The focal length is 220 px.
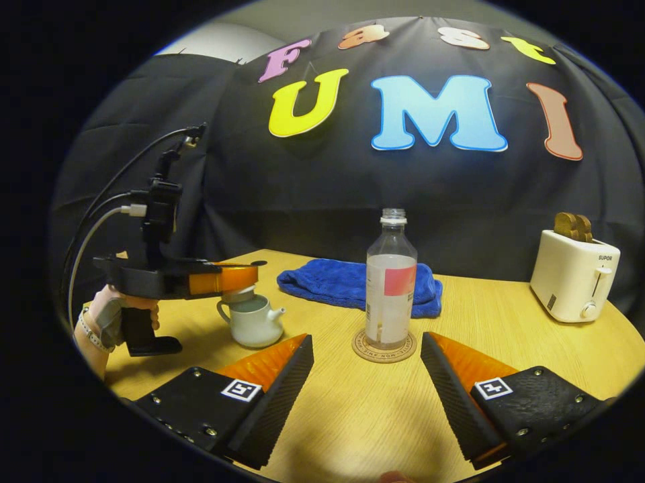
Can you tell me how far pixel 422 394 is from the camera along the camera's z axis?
0.14 m

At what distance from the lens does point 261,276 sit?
0.56 metres

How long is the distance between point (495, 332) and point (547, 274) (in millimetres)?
182

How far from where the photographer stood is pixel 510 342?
0.583 feet

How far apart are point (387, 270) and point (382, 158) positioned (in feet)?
1.36

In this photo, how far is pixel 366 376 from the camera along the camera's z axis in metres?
0.19

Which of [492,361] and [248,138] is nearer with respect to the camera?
[492,361]

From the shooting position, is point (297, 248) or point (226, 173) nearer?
point (297, 248)

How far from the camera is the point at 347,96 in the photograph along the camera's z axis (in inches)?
19.70

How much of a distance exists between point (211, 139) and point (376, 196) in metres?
1.00

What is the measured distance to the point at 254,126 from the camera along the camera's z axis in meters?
0.72

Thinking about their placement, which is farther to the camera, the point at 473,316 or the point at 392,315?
the point at 473,316

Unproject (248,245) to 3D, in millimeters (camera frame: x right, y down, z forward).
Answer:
(-315, 19, 876)

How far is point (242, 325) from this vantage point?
24.6 cm

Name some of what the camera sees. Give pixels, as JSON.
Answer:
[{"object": "water bottle", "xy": [391, 289]}]

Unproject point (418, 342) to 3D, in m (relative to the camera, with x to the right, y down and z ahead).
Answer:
(0.124, 0.157, 0.237)

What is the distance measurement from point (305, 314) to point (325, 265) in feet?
0.61

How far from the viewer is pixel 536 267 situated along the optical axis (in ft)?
0.92
